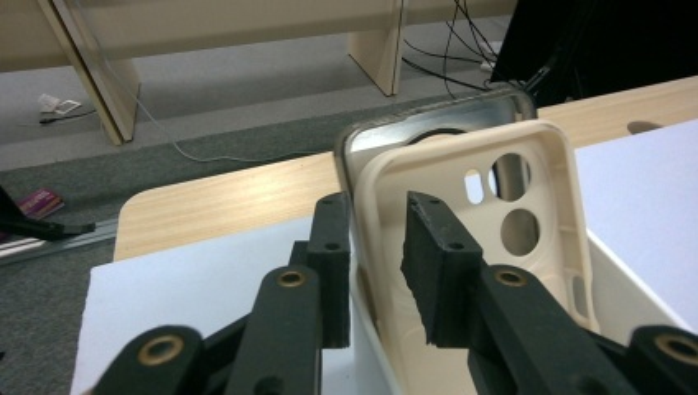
[INFO] depth of the point at (68, 41): 1147 millimeters
[INFO] camera depth of the white bin @ (632, 292): 122 millimeters
[INFO] range the point at (553, 176) to the cream phone case @ (547, 264): 33 millimeters
[INFO] depth reading for the cream phone case @ (547, 264): 136 millimeters
[INFO] the point at (30, 142) depth: 1425 millimeters
